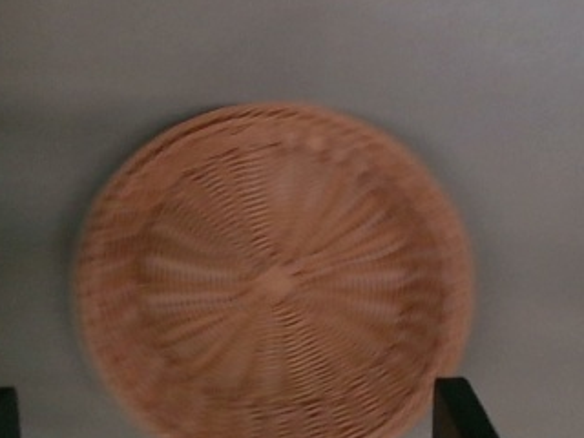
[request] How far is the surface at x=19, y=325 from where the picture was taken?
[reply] Its depth is about 610 millimetres.
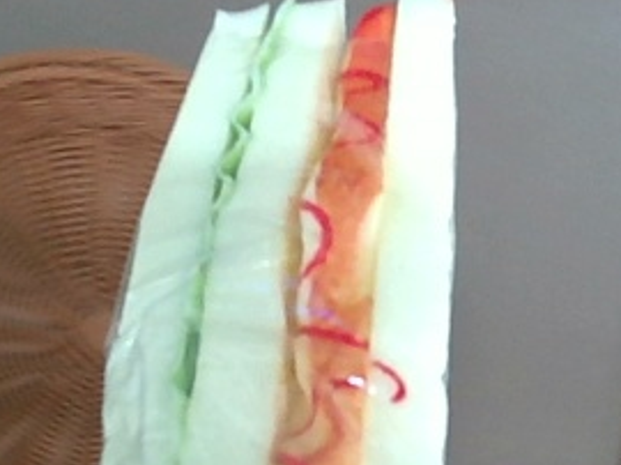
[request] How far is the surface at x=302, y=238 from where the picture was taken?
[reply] Its depth is about 120 millimetres.
